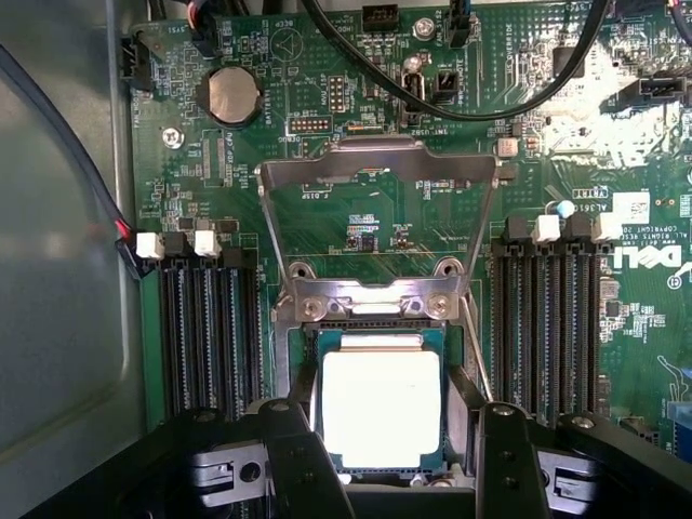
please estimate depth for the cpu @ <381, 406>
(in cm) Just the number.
15.2
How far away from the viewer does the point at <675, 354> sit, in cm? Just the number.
15.8
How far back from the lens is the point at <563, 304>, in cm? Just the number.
15.5
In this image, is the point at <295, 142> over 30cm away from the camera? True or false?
false
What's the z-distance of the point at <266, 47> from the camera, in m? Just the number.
0.159
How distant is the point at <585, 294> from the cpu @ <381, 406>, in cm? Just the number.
8.5
